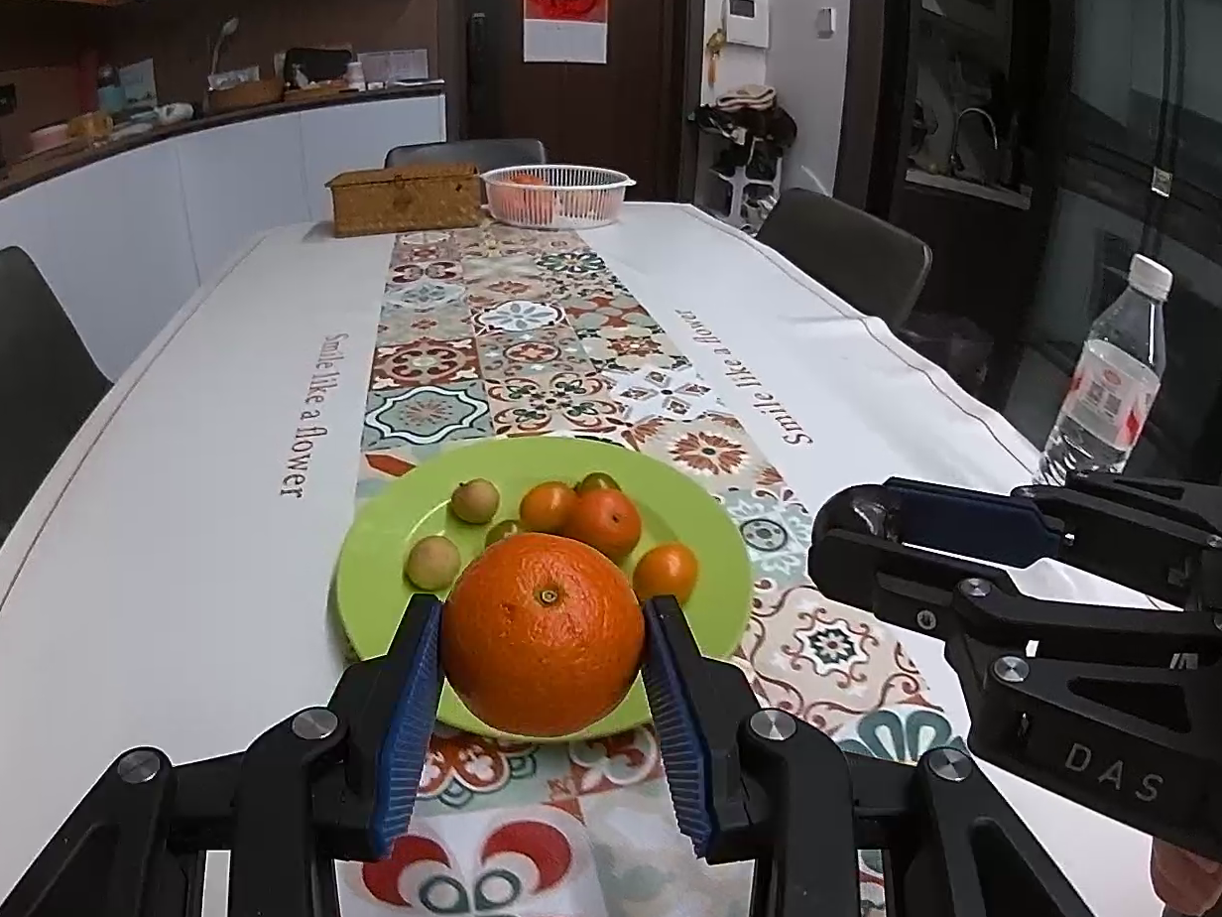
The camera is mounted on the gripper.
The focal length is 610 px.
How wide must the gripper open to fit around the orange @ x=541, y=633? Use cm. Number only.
3.5
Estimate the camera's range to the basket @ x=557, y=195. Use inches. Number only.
36.0
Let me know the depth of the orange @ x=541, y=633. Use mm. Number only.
94
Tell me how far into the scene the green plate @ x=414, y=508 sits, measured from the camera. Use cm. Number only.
35.4
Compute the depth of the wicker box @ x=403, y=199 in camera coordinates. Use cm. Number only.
93.3
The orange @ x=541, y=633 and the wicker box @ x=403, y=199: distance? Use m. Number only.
0.981
